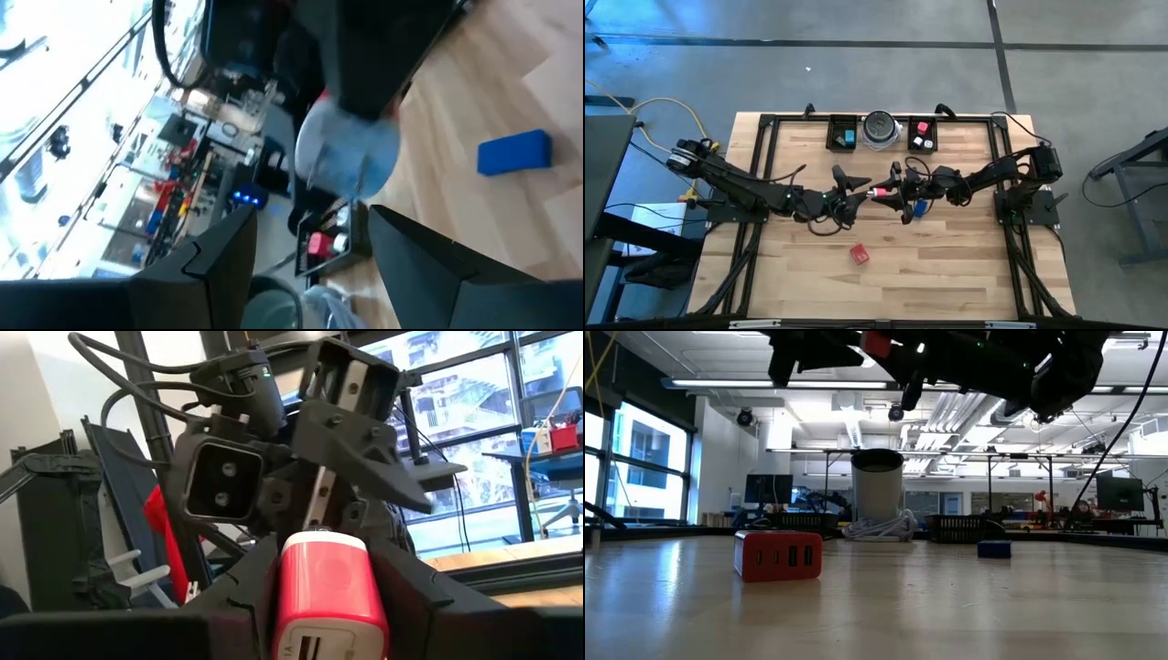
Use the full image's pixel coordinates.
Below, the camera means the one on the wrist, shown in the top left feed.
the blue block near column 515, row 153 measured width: 3.5 centimeters
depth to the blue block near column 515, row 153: 28.7 centimeters
